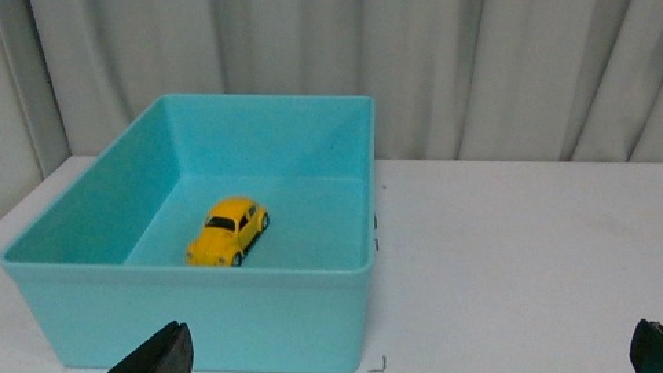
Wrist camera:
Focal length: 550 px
Input: Sideways distance, fingertips to the yellow beetle toy at pixel (230,233), in millimetres? Use a full sentence.
Output: The arm's lateral step to align the jaws with the yellow beetle toy at pixel (230,233) is 119 millimeters to the left.
Input: Measured only along the gripper's pointing direction, how far away from the fingertips is the yellow beetle toy at pixel (230,233), in millimetres? Use a full sentence.
Output: In the gripper's forward direction, the gap from the tips to the yellow beetle toy at pixel (230,233) measures 338 millimeters.
